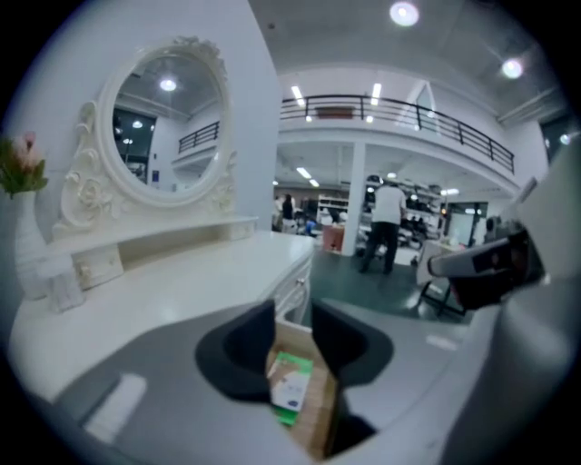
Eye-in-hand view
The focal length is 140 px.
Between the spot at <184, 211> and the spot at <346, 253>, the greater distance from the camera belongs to the spot at <346, 253>.
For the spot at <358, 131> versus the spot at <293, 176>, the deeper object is the spot at <293, 176>.
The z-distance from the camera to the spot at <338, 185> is 425 centimetres.
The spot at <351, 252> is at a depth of 263 centimetres.
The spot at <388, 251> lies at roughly 194 centimetres from the camera.
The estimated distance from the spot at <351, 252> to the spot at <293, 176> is 313 centimetres.
